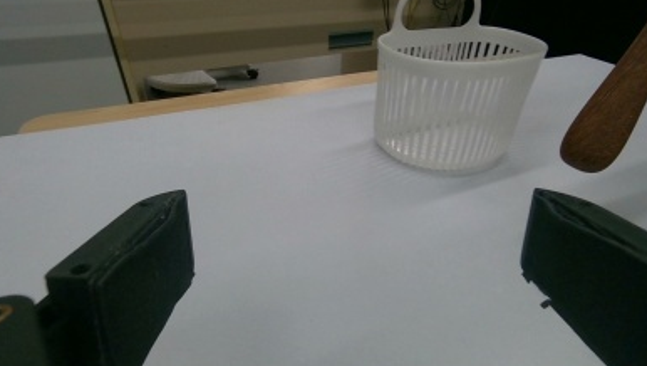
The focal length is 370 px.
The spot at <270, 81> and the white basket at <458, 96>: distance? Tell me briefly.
They're about 192.5 centimeters apart.
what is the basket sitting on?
on the white tabletop
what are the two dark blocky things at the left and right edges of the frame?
They look like the gripper's own fingers.
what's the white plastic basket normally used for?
It's used for holding and carrying small items.
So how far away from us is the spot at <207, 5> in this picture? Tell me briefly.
Its depth is about 126.2 centimeters.
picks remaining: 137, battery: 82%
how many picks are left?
137 picks
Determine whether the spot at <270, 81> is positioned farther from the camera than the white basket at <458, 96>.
Yes.
